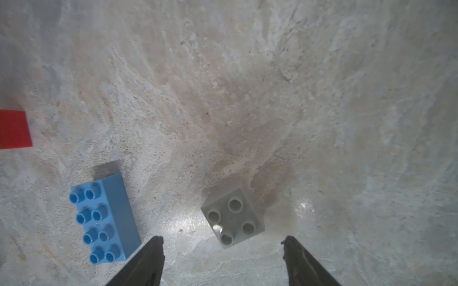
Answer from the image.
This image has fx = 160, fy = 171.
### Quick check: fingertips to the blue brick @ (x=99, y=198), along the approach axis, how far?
About 3.3 centimetres.

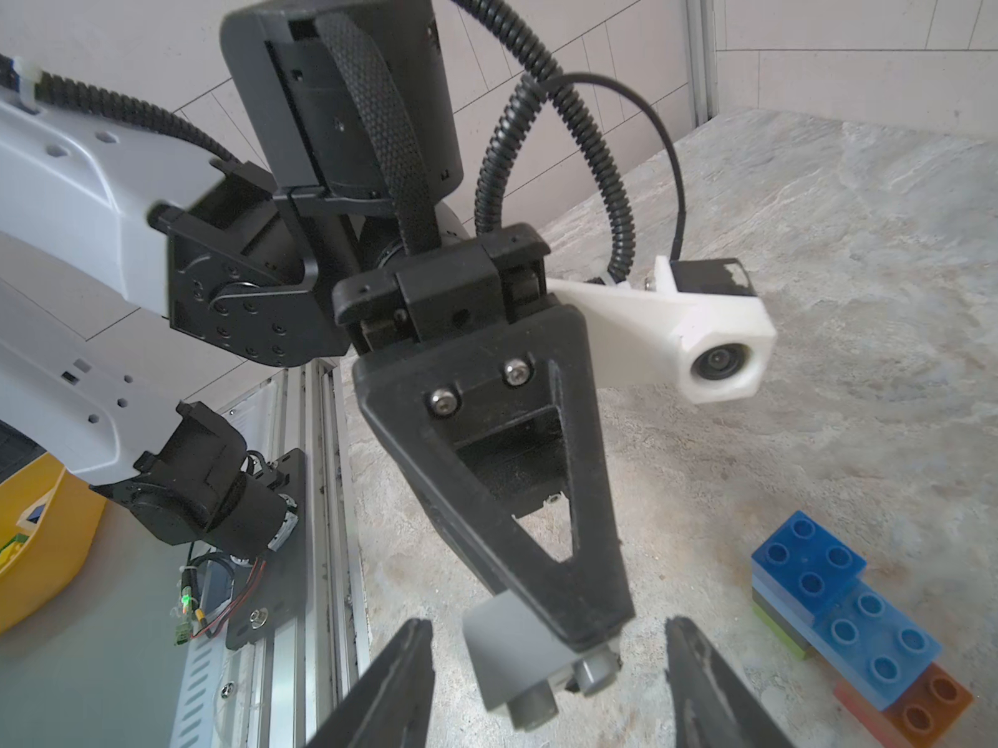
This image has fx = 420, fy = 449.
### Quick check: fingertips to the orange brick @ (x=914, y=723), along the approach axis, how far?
About 3.6 centimetres.

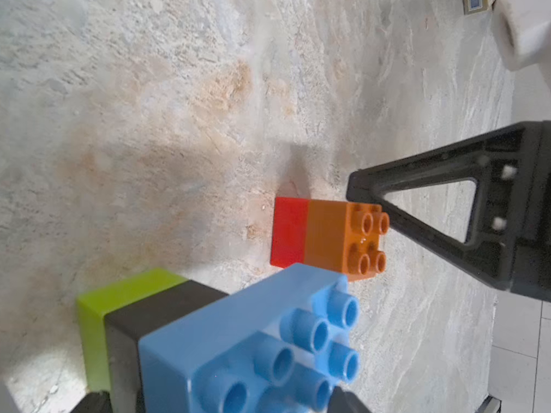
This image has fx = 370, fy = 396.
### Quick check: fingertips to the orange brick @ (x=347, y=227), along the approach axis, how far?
About 6.3 centimetres.

